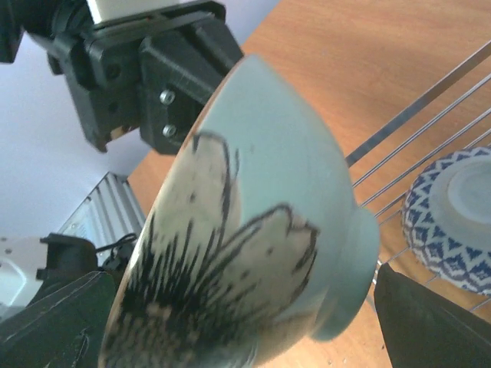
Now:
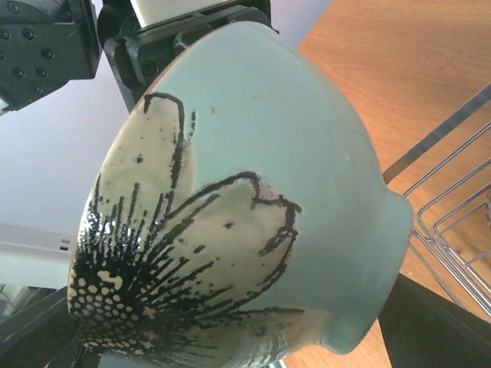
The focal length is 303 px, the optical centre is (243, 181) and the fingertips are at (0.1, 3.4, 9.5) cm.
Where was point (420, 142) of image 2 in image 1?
[353, 152]
